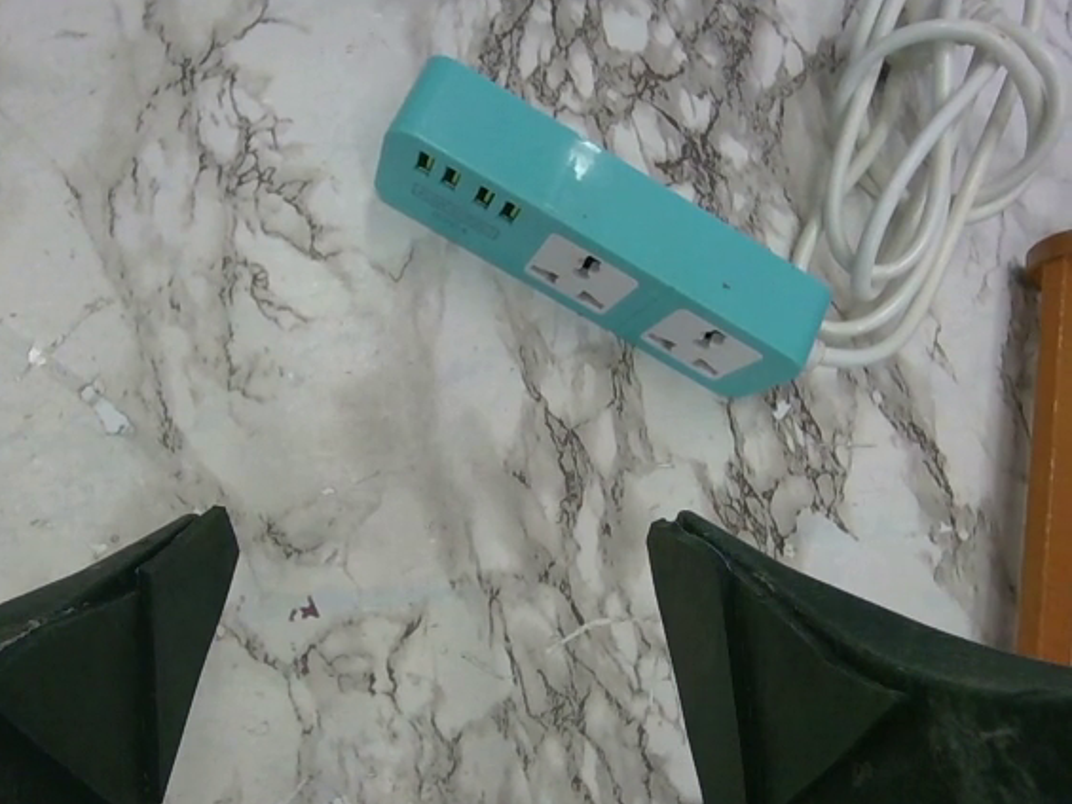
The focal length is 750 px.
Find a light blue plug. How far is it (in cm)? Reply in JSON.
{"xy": [479, 165], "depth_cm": 22.8}
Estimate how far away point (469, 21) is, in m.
0.295
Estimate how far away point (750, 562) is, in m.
0.111
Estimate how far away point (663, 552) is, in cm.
14.6
